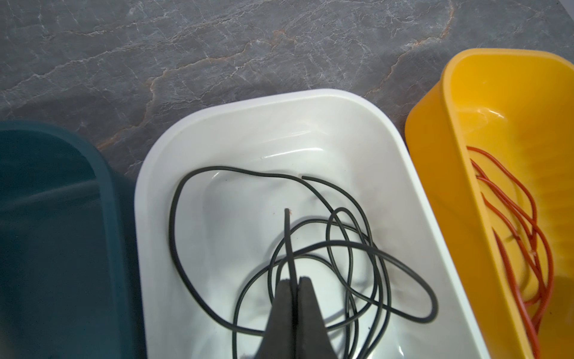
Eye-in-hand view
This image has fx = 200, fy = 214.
> Between the white tub @ (279, 102) and the spot at pixel (91, 222), how much farther out is the latter?
0.8 in
> Looking at this photo, what's the depth of the spot at pixel (132, 141)?
a. 4.6 in b. 3.1 in c. 6.9 in d. 10.2 in
c.
> Quick one: the spot at pixel (85, 252) nearer the lens than the spot at pixel (346, 35)?
a. Yes b. No
a.
> camera to the spot at pixel (129, 155) distance pls
a. 1.5 in b. 3.2 in c. 6.7 in d. 14.1 in
c.
> Estimate how far from the lens the spot at pixel (396, 194) is.
a. 5.6 in b. 50.5 in c. 24.3 in d. 11.7 in
a.
